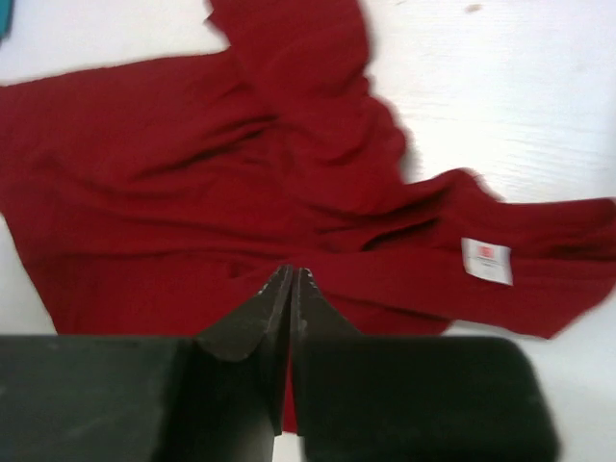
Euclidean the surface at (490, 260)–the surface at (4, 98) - 0.545 meters.
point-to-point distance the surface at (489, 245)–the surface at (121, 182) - 0.327 meters.
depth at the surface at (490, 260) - 0.248 meters.
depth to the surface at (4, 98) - 0.439 meters.
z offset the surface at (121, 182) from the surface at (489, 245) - 0.114 meters.
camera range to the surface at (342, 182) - 0.283 meters.
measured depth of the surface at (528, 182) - 0.258 meters.
